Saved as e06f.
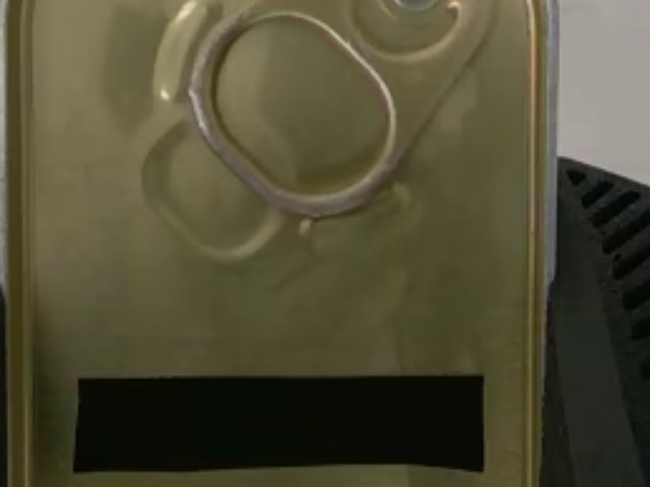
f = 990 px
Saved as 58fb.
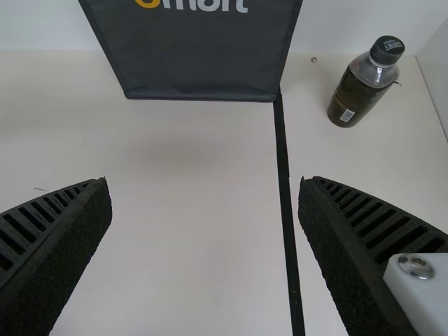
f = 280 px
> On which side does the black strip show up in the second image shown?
Right
